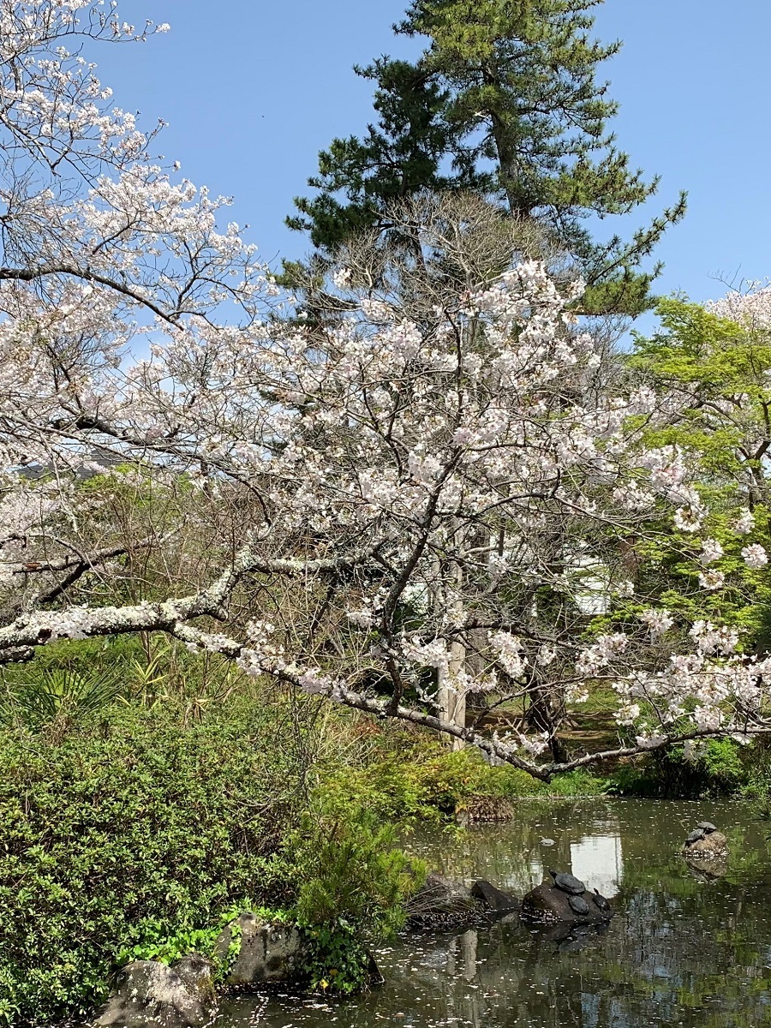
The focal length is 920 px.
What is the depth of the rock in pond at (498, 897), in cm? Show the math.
Opposite edges: (472, 884), (518, 909)
Physical size ≈ 36.0 cm
Size in pixels = √((518 − 472)² + (909 − 884)²) = 52 px
Distance = focal length × physical size ÷ size in pixels = 920 × 36.0 ÷ 52 = 636.9 cm
